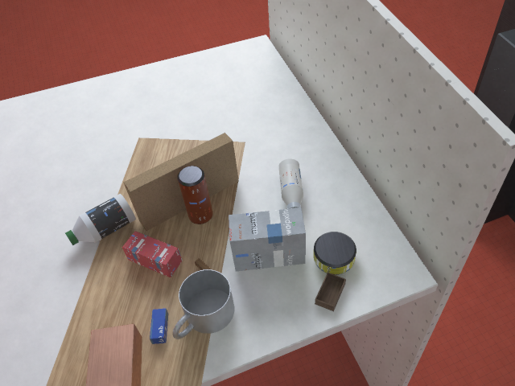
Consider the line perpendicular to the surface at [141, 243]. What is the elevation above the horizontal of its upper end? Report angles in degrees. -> Around 90 degrees.
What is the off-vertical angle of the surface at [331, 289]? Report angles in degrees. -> Around 90 degrees.
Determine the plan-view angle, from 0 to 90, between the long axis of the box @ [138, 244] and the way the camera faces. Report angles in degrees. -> Around 58 degrees.
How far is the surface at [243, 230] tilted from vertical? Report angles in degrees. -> Around 90 degrees.
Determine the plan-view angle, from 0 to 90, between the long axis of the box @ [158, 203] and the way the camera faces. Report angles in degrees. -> Around 61 degrees.
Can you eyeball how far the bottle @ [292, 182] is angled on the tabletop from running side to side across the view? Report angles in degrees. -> Around 87 degrees.
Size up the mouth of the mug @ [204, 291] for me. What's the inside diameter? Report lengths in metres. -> Around 0.09 m.
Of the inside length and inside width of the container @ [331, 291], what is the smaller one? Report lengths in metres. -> Around 0.03 m.
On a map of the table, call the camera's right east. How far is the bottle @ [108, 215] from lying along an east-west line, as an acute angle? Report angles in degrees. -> Around 36 degrees.
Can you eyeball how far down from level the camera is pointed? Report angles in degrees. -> Around 50 degrees.
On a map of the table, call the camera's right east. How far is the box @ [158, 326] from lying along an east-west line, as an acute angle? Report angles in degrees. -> Around 88 degrees.
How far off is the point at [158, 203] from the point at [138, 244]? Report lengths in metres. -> Around 0.10 m.
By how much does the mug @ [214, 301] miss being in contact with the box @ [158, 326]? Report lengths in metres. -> Around 0.02 m.
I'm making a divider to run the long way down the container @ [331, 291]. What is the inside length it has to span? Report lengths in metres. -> Around 0.06 m.
